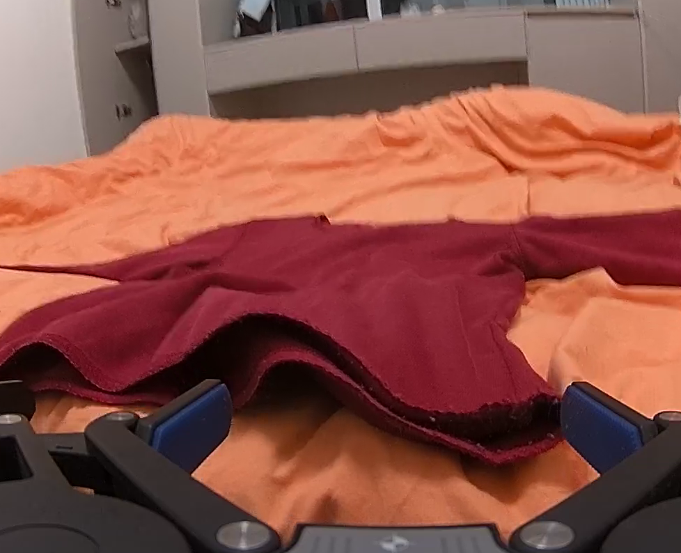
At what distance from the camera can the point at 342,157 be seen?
1136 mm

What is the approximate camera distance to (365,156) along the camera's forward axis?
112.3 centimetres

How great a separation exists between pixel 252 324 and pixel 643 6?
2088mm

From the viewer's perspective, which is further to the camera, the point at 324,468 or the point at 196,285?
the point at 196,285

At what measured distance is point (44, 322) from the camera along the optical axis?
1.070 feet

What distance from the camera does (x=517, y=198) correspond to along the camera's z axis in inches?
28.23

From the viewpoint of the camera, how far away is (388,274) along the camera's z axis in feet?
1.63

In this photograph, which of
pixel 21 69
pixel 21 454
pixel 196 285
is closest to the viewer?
pixel 21 454

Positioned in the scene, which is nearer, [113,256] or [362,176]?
[113,256]

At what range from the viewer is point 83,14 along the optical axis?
78.49 inches

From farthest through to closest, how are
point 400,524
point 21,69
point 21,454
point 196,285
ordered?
point 21,69 → point 196,285 → point 400,524 → point 21,454

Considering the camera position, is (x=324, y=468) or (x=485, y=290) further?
(x=485, y=290)

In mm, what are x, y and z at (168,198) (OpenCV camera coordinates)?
(-396, -174, 1128)

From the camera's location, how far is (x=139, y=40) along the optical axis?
2.20m

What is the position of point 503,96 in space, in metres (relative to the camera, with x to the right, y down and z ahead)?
(0.349, -0.394, 1.041)

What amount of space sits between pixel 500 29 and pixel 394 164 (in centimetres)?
110.2

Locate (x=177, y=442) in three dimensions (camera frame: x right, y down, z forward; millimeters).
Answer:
(-36, 36, 104)

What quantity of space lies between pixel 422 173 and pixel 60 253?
2.201 ft

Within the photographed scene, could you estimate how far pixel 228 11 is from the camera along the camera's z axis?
225.2 centimetres

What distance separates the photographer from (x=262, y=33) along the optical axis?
7.294 ft

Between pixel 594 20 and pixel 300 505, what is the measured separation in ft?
6.75

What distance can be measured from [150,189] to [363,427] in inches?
45.78

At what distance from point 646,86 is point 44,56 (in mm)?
2517
